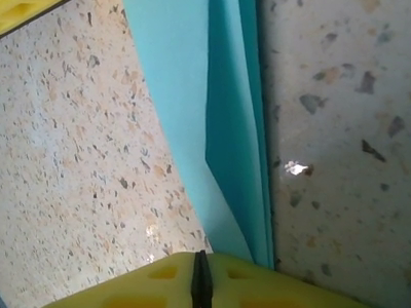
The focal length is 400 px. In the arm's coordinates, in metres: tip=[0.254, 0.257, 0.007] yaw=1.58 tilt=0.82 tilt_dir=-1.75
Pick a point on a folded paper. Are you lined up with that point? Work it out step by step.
Folded paper: pixel (216, 78)
Going straight down, the gripper lands at: (215, 264)
Offset right in the picture ≈ 0.004 m
Offset up in the picture ≈ 0.046 m
Picture right, in the arm's axes = (cos(yaw), sin(yaw)) = (cos(1.58), sin(1.58)) = (-0.009, 1.000)
Picture up, in the arm's axes = (-sin(yaw), cos(yaw)) = (-1.000, -0.009)
Move = offset right × picture right + offset up × picture up = 0.004 × (-0.009, 1.000) + 0.046 × (-1.000, -0.009) = (-0.046, 0.004) m
New position = tip + move = (0.254, 0.257) + (-0.046, 0.004) = (0.208, 0.261) m
Distance to move = √((-0.046)² + 0.004²) = 0.046 m
Lined up (within 0.02 m)? 0.046 ≥ 0.02, so no
